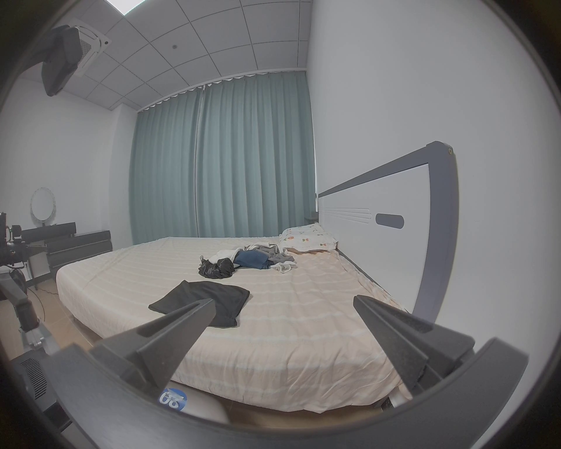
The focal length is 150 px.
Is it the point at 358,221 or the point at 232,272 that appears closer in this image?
the point at 358,221

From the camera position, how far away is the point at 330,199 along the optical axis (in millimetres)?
1159

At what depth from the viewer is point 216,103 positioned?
1845 millimetres

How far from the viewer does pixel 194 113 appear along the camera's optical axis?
1.881 meters

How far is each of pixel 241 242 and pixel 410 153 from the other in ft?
4.622

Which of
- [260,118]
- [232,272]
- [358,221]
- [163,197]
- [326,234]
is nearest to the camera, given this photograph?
[358,221]

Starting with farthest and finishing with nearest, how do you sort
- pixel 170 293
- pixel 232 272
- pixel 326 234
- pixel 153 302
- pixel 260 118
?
pixel 260 118 → pixel 326 234 → pixel 232 272 → pixel 170 293 → pixel 153 302

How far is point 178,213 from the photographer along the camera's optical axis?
207.0 centimetres

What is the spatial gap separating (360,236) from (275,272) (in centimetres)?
44.6

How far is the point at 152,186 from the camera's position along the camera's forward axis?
6.705 feet

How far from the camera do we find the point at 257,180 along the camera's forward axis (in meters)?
1.959

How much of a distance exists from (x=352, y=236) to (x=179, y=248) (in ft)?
4.610

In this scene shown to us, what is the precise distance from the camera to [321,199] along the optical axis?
145.1cm

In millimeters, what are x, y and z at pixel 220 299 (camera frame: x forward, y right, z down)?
(469, -205, 254)

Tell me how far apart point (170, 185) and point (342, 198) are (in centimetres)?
243.6

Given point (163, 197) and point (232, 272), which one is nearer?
point (232, 272)

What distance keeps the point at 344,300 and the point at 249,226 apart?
171.0cm

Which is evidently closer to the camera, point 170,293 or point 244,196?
point 170,293

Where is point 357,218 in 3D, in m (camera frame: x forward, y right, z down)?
(0.679, 0.372, -0.032)

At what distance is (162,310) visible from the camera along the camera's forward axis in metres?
0.382

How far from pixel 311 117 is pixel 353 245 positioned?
1931 mm

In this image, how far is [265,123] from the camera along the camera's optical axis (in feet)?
6.115

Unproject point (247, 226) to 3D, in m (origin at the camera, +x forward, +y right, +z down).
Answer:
(2.039, -0.447, 0.019)
